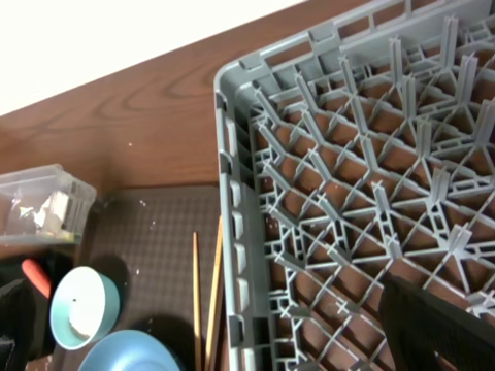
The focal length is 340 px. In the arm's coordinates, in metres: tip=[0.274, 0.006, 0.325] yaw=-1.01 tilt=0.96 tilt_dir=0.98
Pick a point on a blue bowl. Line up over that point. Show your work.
Blue bowl: at (129, 350)
Spot straight below the gripper: (364, 326)
Offset right in the image ~ -0.316 m
Offset up in the image ~ -0.032 m
Image right, in the arm's axes = (cos(yaw), sin(yaw)) = (cos(-1.01), sin(-1.01)) = (0.532, -0.847)
Image up, in the arm's axes = (-sin(yaw), cos(yaw)) = (0.847, 0.532)
Move = offset right * image right + offset up * image up = -0.316 * (0.532, -0.847) + (-0.032) * (0.847, 0.532) = (-0.195, 0.251) m
New position = tip + move = (0.274, 0.006) + (-0.195, 0.251) = (0.079, 0.257) m
Length of the move = sqrt((-0.195)**2 + 0.251**2) = 0.318 m
Lined up to begin with (within 0.02 m)? 0.318 >= 0.02, so no
